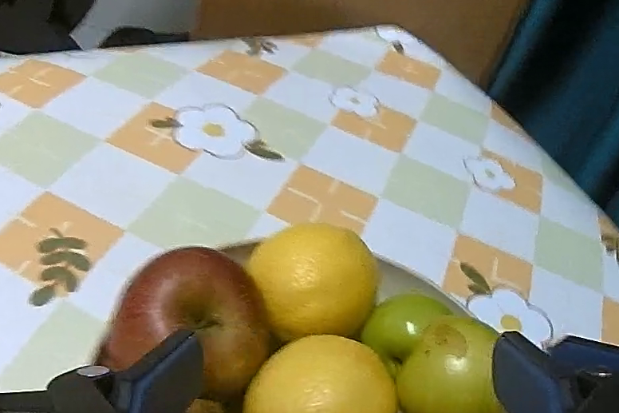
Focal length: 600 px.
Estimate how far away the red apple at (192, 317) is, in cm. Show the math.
Physical size ≈ 5.8 cm
Opposite edges: (120, 296), (270, 340)
Apparent size = √((270 − 120)² + (340 − 296)²) = 156 px
Depth = focal length × physical size / apparent size = 600 × 5.8 / 156 = 22.3 cm
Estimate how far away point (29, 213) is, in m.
0.287
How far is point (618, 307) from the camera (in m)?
0.374
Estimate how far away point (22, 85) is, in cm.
36.1
